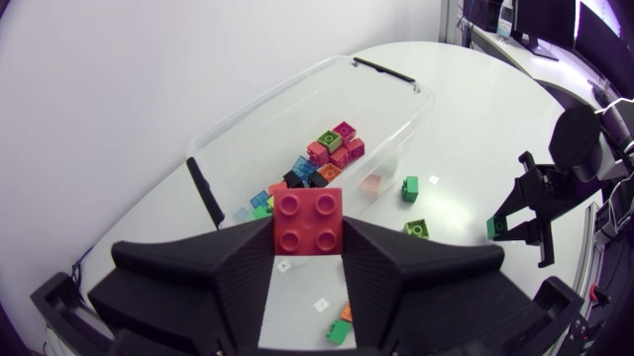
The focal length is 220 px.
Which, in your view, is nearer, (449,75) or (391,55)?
(449,75)

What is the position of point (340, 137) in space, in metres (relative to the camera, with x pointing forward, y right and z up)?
(0.385, 0.056, 0.041)

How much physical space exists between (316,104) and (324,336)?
35.5 centimetres

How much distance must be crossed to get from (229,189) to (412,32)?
1.125 meters

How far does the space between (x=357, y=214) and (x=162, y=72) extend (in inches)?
18.55

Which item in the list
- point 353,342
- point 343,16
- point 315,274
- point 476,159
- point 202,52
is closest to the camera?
point 353,342

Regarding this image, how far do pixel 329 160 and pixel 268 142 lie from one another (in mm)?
115

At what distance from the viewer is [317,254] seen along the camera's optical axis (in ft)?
0.316

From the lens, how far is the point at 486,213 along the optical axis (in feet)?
0.951

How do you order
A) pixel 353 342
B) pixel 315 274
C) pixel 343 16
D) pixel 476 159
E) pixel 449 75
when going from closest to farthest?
pixel 353 342, pixel 315 274, pixel 476 159, pixel 449 75, pixel 343 16

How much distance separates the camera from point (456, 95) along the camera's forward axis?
0.490 m

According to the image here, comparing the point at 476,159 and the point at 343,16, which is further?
the point at 343,16

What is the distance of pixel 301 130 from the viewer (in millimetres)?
368

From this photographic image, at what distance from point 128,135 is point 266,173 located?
0.347m

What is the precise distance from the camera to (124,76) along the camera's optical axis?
0.319 m

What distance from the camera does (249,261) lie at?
6.3 cm

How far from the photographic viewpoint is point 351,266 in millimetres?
82

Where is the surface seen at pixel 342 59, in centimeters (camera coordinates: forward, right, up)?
(33.0, 5.5, 16.2)

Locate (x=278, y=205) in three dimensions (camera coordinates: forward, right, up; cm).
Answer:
(9.9, -1.3, -2.0)

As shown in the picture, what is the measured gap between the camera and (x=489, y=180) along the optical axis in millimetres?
325

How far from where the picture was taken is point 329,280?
0.291m

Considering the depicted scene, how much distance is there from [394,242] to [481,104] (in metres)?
0.615

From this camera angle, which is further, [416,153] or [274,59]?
[274,59]
